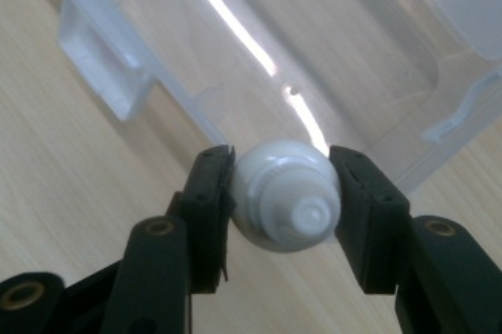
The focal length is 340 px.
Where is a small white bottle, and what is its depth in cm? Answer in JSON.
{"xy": [285, 190], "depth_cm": 7.9}
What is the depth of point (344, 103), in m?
0.268
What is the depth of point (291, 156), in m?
0.088
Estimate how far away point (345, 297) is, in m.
0.263
